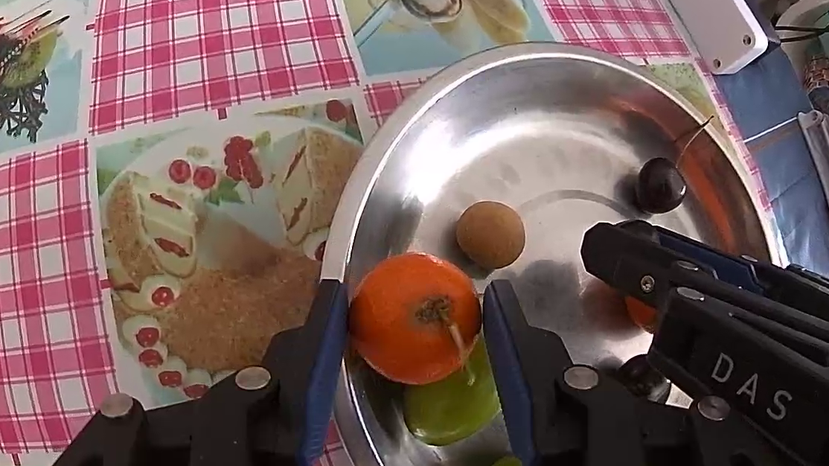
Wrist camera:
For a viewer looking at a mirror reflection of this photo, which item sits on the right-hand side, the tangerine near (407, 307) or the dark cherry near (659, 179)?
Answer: The tangerine.
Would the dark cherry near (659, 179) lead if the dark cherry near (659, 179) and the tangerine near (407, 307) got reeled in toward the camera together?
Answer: No.
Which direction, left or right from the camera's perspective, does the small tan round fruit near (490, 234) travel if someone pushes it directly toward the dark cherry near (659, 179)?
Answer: Right.
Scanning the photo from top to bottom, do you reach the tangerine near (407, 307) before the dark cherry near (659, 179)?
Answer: No.
